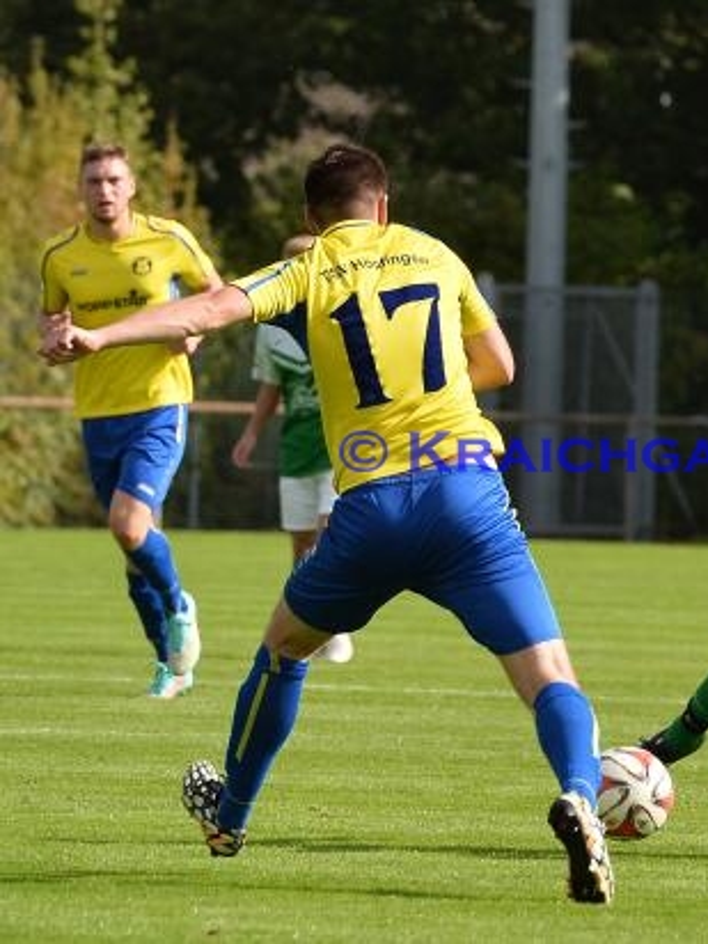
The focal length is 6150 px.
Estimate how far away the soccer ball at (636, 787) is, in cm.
1800.0
